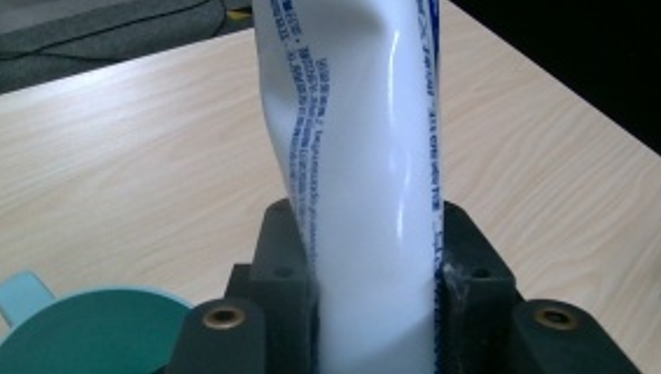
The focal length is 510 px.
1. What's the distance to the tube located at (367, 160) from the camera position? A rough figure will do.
3 inches.
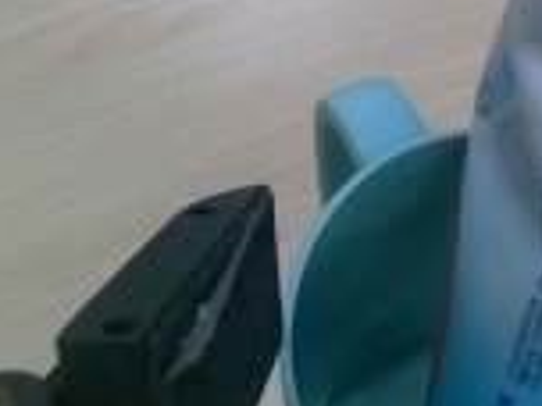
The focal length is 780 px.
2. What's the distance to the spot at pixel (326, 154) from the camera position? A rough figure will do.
7 inches.
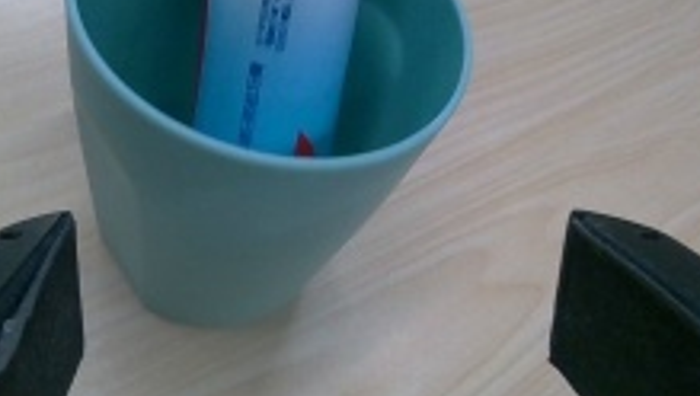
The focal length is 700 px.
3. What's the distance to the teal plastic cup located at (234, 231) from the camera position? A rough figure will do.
6 inches.
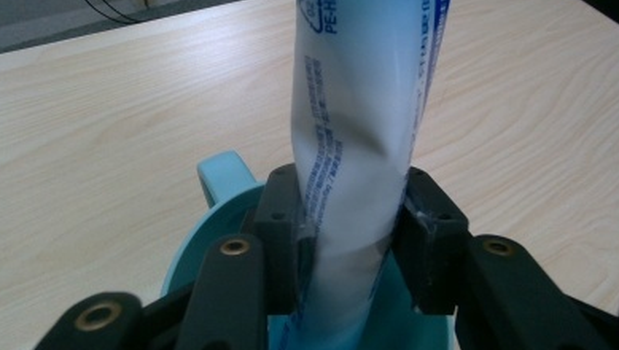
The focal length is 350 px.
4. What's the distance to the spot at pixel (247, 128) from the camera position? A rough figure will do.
10 inches.
